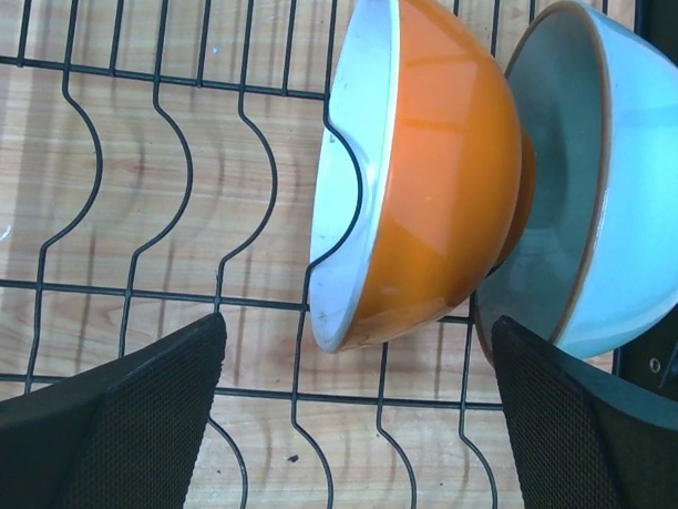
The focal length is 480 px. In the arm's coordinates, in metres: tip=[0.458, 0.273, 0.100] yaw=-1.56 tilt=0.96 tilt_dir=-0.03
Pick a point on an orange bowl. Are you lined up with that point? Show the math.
Orange bowl: pixel (424, 130)
Where the gripper would land, going straight down: (357, 326)
Offset right in the picture ≈ 0.016 m
Offset up in the picture ≈ 0.047 m
Picture right, in the arm's axes = (cos(yaw), sin(yaw)) = (cos(-1.56), sin(-1.56)) = (0.011, -1.000)
Picture up, in the arm's axes = (-sin(yaw), cos(yaw)) = (1.000, 0.011)
Move = offset right × picture right + offset up × picture up = 0.016 × (0.011, -1.000) + 0.047 × (1.000, 0.011) = (0.047, -0.015) m
New position = tip + move = (0.458, 0.273) + (0.047, -0.015) = (0.505, 0.258) m
Distance to move = √(0.047² + (-0.015)²) = 0.049 m
Lined up (within 0.02 m)? 0.049 ≥ 0.02, so no
